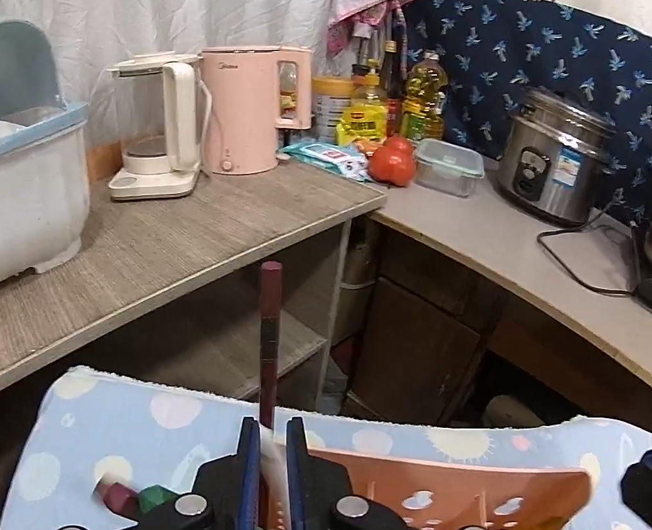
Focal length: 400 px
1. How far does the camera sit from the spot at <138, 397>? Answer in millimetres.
320 millimetres.
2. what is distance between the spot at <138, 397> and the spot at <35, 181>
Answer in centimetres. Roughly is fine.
25 centimetres.
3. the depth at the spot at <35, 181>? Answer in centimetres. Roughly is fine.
33 centimetres.
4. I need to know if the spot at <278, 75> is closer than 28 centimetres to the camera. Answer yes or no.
No.
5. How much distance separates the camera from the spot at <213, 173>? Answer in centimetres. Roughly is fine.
68 centimetres.
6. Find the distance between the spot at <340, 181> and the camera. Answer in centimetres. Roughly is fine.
71 centimetres.
